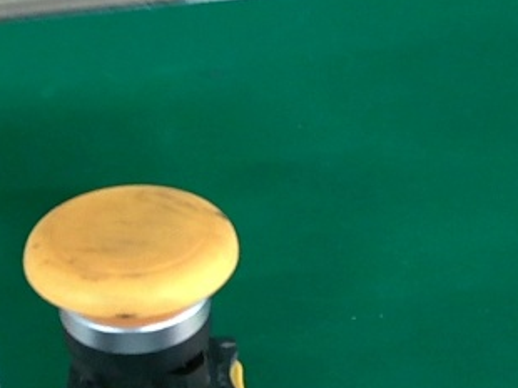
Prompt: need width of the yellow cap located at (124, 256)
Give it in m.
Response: 0.040 meters

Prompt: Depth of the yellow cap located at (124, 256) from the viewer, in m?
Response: 0.118 meters

